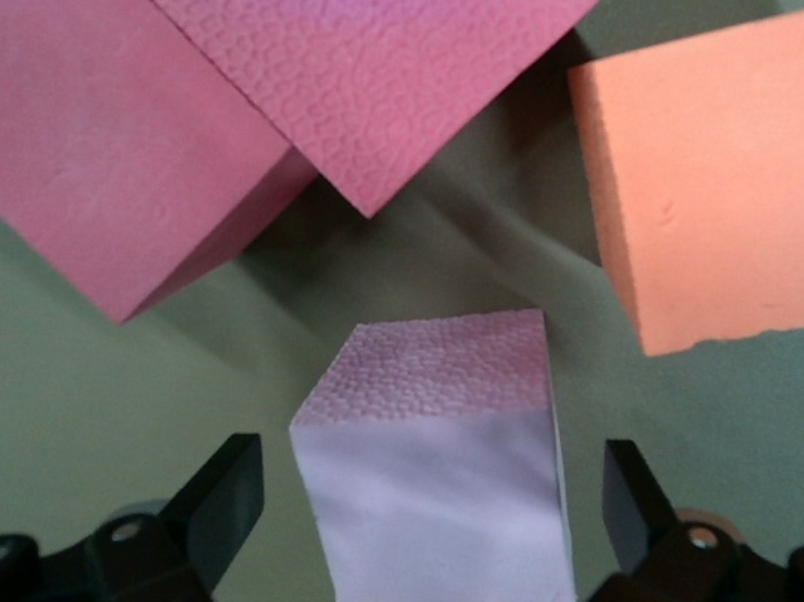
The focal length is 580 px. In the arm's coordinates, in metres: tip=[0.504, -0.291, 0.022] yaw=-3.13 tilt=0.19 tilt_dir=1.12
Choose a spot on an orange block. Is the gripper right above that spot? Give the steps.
Orange block: at (767, 153)
Spot straight below the gripper: (433, 468)
Gap right in the picture: about 0.069 m
Gap up in the picture: about 0.090 m
Picture right, in the arm's axes = (cos(yaw), sin(yaw)) = (cos(-3.13), sin(-3.13)) = (-1.000, -0.012)
Picture up, in the arm's axes = (-sin(yaw), cos(yaw)) = (0.012, -1.000)
Move = gap right * picture right + gap up * picture up = 0.069 * (-1.000, -0.012) + 0.090 * (0.012, -1.000) = (-0.068, -0.091) m
Goal = tip + move = (0.504, -0.291) + (-0.068, -0.091) = (0.436, -0.382) m
Length of the move = sqrt((-0.068)^2 + (-0.091)^2) = 0.114 m
Lined up (within 0.02 m)? 0.114 >= 0.02, so no
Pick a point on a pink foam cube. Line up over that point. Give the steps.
Pink foam cube: at (427, 445)
Spot straight below the gripper: (433, 468)
Gap right in the picture: about 0.004 m
Gap up in the picture: about 0.028 m
Picture right, in the arm's axes = (cos(yaw), sin(yaw)) = (cos(-3.13), sin(-3.13)) = (-1.000, -0.012)
Picture up, in the arm's axes = (-sin(yaw), cos(yaw)) = (0.012, -1.000)
Move = gap right * picture right + gap up * picture up = 0.004 * (-1.000, -0.012) + 0.028 * (0.012, -1.000) = (-0.004, -0.028) m
Goal = tip + move = (0.504, -0.291) + (-0.004, -0.028) = (0.500, -0.319) m
Length of the move = sqrt((-0.004)^2 + (-0.028)^2) = 0.028 m
Lined up to begin with (within 0.02 m)? 0.028 >= 0.02, so no
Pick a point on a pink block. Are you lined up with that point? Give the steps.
Pink block: at (370, 14)
Spot straight below the gripper: (433, 468)
Gap right in the picture: about -0.003 m
Gap up in the picture: about 0.116 m
Picture right, in the arm's axes = (cos(yaw), sin(yaw)) = (cos(-3.13), sin(-3.13)) = (-1.000, -0.012)
Picture up, in the arm's axes = (-sin(yaw), cos(yaw)) = (0.012, -1.000)
Move = gap right * picture right + gap up * picture up = -0.003 * (-1.000, -0.012) + 0.116 * (0.012, -1.000) = (0.004, -0.116) m
Goal = tip + move = (0.504, -0.291) + (0.004, -0.116) = (0.508, -0.407) m
Length of the move = sqrt(0.004^2 + (-0.116)^2) = 0.116 m
Lined up (within 0.02 m)? 0.116 >= 0.02, so no
